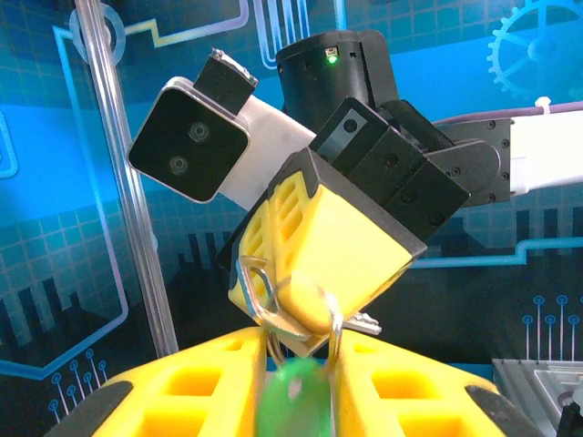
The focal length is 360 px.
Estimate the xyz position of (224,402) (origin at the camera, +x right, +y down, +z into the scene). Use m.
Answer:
(-0.011, 0.030, 0.058)

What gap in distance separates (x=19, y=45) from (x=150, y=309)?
0.578m

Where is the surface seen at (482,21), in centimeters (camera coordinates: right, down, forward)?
(30.8, -31.7, 56.6)

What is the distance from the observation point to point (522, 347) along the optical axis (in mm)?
666

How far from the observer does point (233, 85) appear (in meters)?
0.153

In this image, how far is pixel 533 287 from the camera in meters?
0.636

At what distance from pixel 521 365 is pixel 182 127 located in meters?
0.762

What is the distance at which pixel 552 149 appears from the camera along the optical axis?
241 millimetres

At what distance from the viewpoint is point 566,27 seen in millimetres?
542

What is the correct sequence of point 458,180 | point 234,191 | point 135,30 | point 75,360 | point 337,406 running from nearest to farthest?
point 337,406, point 234,191, point 458,180, point 75,360, point 135,30

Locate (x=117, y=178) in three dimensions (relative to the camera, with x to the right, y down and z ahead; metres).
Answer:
(-0.379, -0.085, 0.771)

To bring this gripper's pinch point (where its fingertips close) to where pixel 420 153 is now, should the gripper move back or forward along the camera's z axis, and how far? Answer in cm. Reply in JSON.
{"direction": "forward", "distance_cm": 5.3}

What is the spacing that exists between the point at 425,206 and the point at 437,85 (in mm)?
543

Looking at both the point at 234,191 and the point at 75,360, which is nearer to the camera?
the point at 234,191

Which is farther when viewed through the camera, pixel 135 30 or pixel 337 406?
pixel 135 30

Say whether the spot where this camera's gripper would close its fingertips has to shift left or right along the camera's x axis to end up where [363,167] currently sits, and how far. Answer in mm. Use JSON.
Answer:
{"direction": "right", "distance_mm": 30}

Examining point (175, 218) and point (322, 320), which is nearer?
point (322, 320)

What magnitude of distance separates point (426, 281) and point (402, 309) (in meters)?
0.079

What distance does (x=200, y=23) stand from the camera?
67.7 centimetres

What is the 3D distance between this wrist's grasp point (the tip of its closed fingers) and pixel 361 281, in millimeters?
24

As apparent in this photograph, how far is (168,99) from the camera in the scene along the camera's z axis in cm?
14.7

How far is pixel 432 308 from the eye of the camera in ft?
2.288

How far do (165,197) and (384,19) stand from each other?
0.565m

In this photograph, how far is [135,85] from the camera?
0.743 metres

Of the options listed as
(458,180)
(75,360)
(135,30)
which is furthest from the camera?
(135,30)

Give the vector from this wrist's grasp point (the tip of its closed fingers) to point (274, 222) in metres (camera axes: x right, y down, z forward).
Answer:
(-0.007, -0.033, 0.028)

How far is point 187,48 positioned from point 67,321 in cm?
56.6
